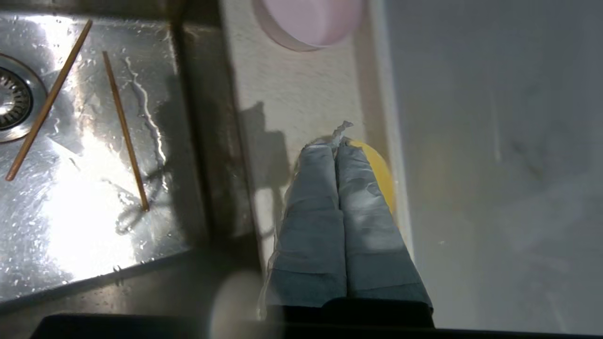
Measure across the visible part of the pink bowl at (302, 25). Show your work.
Physical size ≈ 10.2 cm
Edges: (261, 25), (357, 25)
Size in pixels = 357 − 261 = 96 px
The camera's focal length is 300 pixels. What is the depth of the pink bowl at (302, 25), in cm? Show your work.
Distance from the camera = focal length × physical size ÷ size in pixels = 300 × 10.2 ÷ 96 = 31.9 cm
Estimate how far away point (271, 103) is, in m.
0.33
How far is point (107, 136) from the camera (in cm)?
42.7
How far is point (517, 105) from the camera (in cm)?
24.4
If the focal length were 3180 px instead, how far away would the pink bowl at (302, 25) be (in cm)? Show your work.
Distance from the camera = focal length × physical size ÷ size in pixels = 3180 × 10.2 ÷ 96 = 337.9 cm
